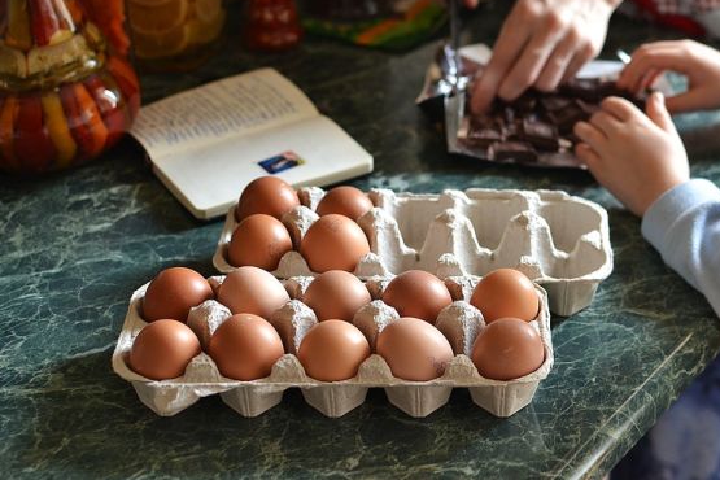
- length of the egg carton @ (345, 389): 255 mm
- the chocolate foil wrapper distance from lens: 1282 mm
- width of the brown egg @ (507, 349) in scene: 42 mm
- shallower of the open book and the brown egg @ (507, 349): the brown egg
